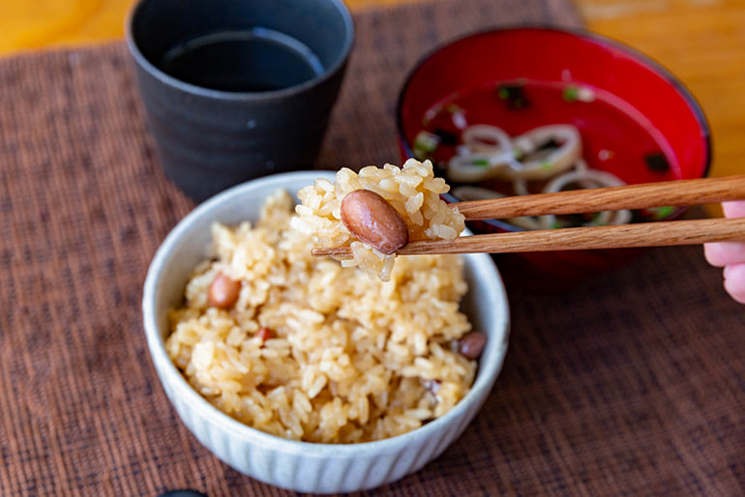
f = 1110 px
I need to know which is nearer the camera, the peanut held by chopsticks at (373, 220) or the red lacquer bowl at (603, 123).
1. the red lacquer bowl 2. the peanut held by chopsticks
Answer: 2.
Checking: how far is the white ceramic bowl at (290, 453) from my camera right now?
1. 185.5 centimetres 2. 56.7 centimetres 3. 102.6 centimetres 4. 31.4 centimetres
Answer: 4.
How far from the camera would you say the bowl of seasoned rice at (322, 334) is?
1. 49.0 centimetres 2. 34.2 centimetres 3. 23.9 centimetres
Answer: 2.
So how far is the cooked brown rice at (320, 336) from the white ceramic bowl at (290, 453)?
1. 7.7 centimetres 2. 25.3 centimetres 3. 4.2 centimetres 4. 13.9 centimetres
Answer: 3.
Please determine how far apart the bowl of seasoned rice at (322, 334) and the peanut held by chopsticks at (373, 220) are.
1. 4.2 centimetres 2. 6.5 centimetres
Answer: 2.
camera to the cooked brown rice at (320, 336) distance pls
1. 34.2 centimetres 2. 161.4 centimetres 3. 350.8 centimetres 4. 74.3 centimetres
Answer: 1.
